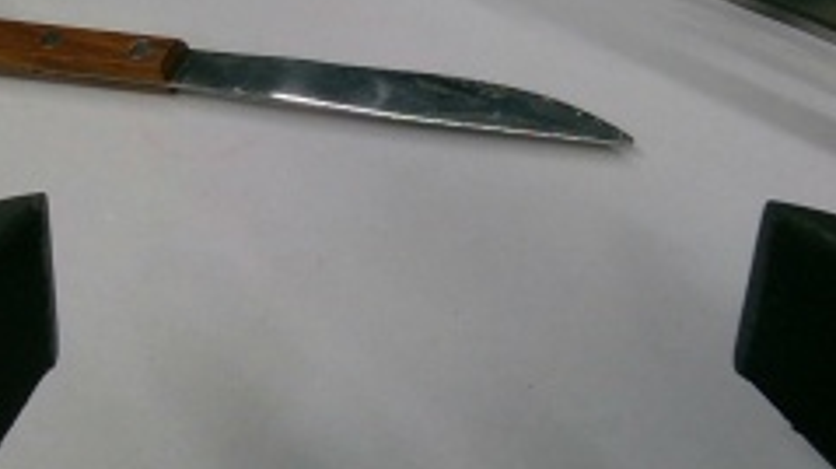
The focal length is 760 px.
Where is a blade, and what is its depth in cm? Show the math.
Location: (397, 96)
Edge pixels: (181, 68), (604, 121)
Apparent span = √((604 − 181)² + (121 − 68)²) = 426 px
Real span ≈ 10.0 cm
Distance from the camera = focal length × real span / apparent span = 760 × 10.0 / 426 = 17.8 cm
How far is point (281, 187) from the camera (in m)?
0.167
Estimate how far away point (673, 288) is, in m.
0.137
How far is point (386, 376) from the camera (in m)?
0.136
